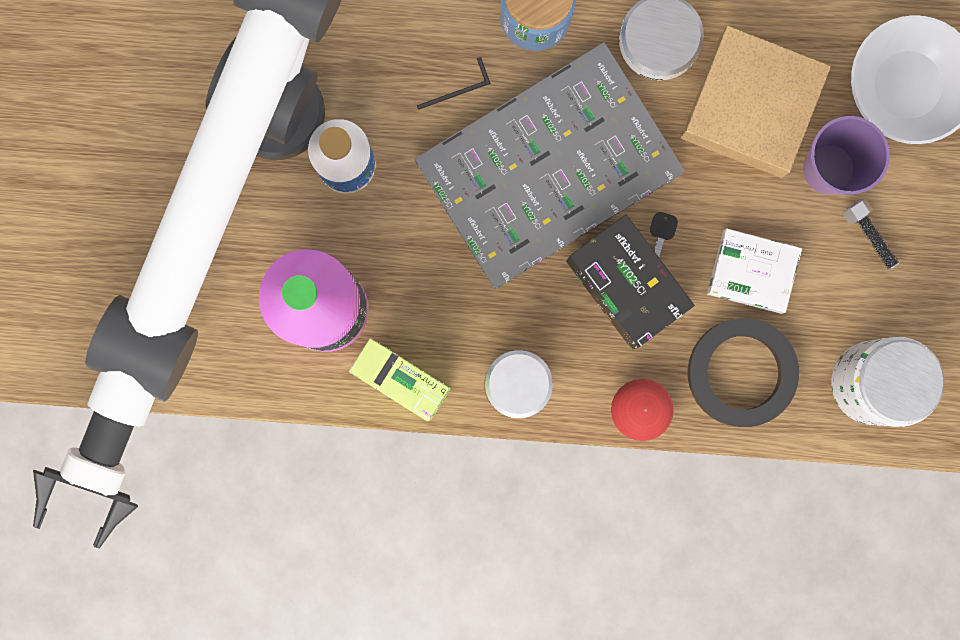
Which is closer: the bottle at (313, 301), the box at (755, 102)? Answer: The bottle, by the look of it.
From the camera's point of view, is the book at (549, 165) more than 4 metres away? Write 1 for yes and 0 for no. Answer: 0
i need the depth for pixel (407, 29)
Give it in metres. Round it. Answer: I'd estimate 2.0 metres.
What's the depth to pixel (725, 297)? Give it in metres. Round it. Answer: The depth is 1.9 metres.
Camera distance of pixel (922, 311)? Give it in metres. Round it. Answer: Maybe 2.0 metres.
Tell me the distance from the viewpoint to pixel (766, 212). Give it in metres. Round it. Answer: It's roughly 2.0 metres from the lens.
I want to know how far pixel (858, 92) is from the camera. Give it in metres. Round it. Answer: It's roughly 2.0 metres from the lens.
